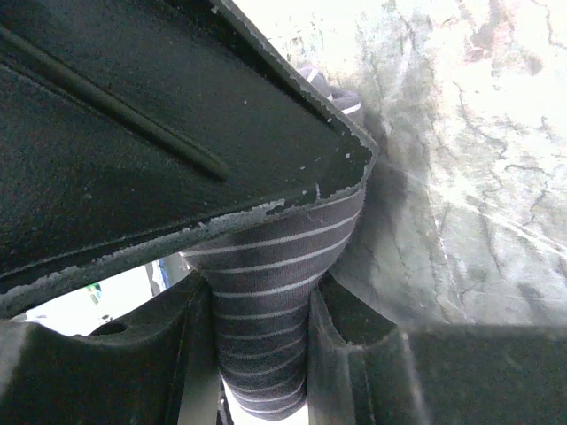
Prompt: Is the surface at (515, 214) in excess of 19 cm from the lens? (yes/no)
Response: No

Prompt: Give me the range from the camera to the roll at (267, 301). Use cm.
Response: Roughly 9.3 cm

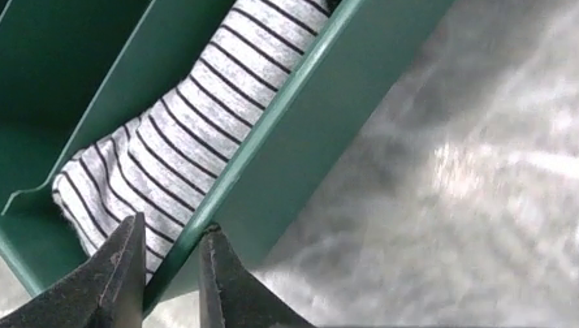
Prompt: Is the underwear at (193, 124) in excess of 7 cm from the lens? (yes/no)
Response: Yes

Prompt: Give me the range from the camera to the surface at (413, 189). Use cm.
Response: Roughly 20.2 cm

